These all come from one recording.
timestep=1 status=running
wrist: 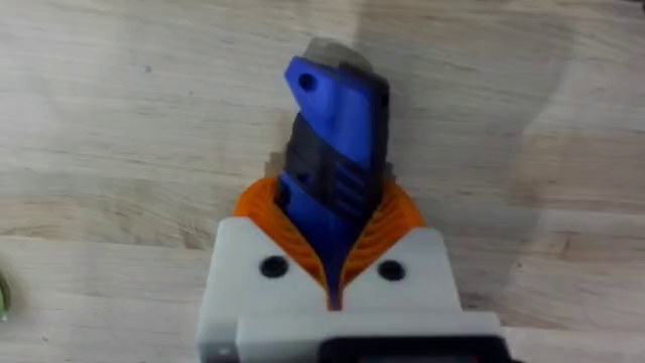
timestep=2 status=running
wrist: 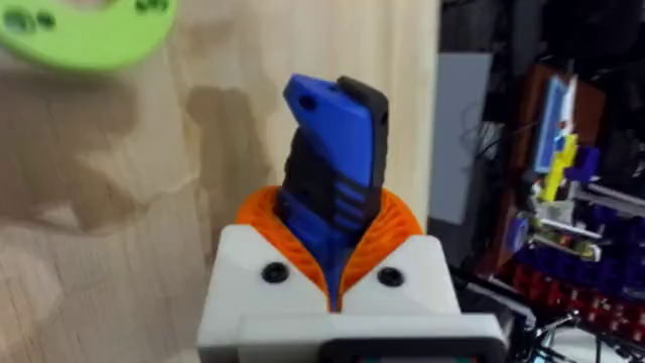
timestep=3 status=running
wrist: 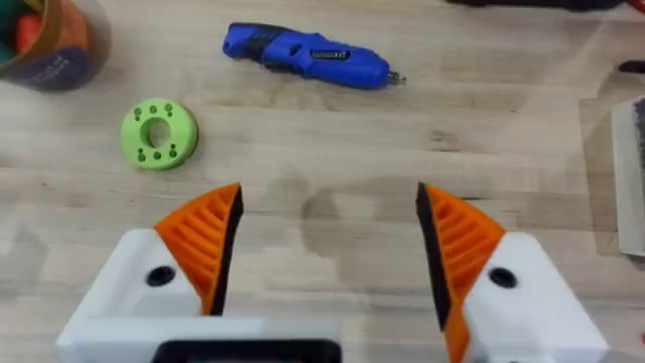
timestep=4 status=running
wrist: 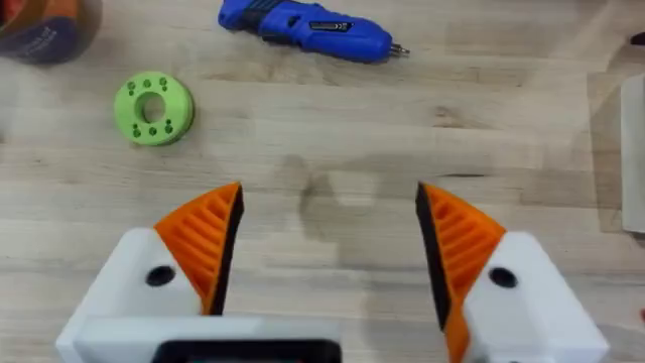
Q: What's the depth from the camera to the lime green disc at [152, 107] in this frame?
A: About 455 mm
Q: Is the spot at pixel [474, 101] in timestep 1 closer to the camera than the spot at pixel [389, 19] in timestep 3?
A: Yes
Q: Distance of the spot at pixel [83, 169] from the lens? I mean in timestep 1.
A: About 208 mm
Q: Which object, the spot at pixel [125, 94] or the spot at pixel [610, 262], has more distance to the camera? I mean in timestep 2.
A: The spot at pixel [610, 262]
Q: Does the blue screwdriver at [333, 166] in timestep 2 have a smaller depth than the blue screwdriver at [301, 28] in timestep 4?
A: Yes
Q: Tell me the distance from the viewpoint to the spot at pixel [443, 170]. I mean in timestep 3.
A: About 470 mm
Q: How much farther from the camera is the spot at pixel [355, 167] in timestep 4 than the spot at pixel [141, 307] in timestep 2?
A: 229 mm
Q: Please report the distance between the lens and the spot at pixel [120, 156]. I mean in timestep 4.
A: About 458 mm
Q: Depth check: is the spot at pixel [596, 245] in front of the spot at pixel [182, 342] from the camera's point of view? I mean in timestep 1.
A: Yes
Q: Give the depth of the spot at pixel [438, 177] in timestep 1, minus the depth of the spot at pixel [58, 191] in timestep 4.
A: -254 mm
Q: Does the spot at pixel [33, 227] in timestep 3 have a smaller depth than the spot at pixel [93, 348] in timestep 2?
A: No
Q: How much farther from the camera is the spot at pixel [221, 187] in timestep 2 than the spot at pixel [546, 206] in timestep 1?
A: 44 mm
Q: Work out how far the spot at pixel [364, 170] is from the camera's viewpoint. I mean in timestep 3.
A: About 470 mm
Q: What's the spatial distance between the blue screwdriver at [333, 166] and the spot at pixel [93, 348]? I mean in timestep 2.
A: About 179 mm
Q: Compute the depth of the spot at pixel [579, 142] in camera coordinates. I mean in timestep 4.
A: About 459 mm
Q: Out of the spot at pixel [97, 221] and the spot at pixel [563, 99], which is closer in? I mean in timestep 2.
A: The spot at pixel [97, 221]
